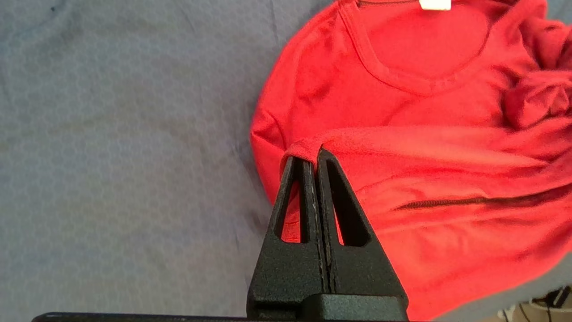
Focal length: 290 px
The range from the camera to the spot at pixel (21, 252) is 170 millimeters.
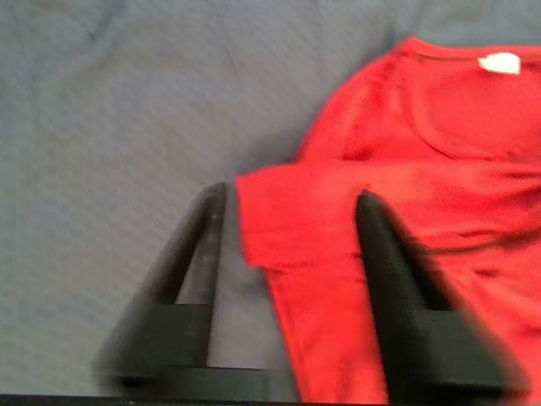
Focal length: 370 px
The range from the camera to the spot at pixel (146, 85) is 216 millimeters.
